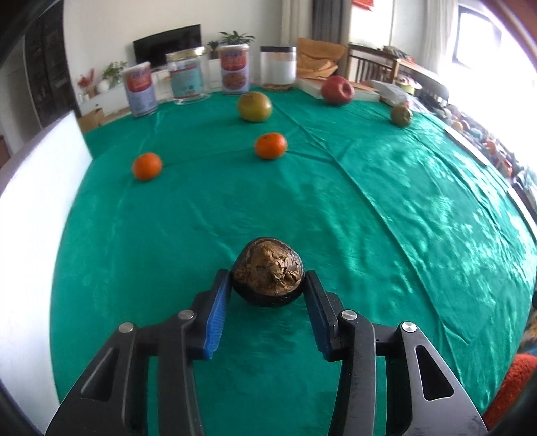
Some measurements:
Am I right that one of the oranges is wider than 0.8 in? Reply YES or NO.
Answer: YES
What's farther from the viewpoint: the oranges or the green tablecloth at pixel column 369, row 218?
Answer: the oranges
